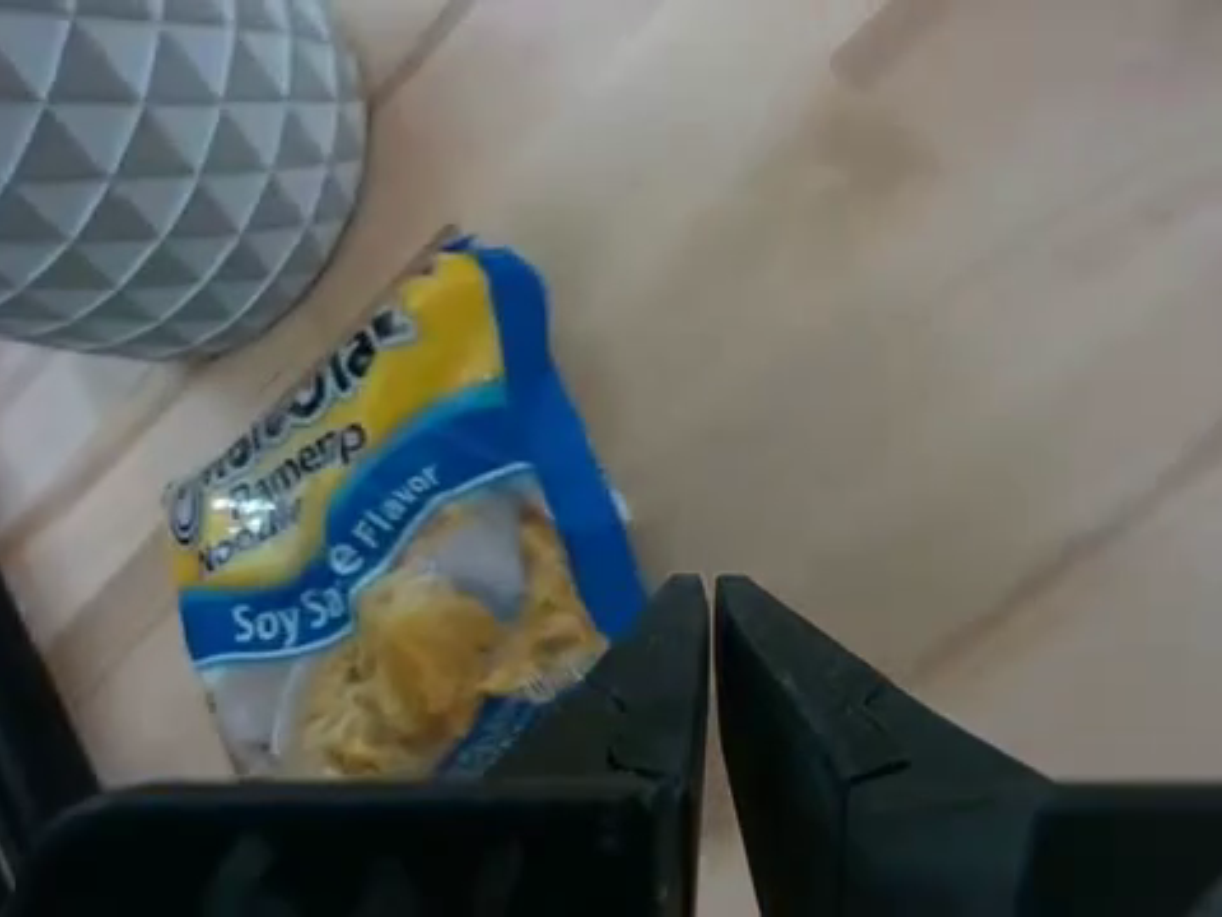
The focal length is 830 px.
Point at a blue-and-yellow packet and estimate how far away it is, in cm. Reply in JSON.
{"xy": [408, 582], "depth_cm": 17.8}
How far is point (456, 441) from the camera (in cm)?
18.2
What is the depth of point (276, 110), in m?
0.202
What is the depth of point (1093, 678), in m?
0.168
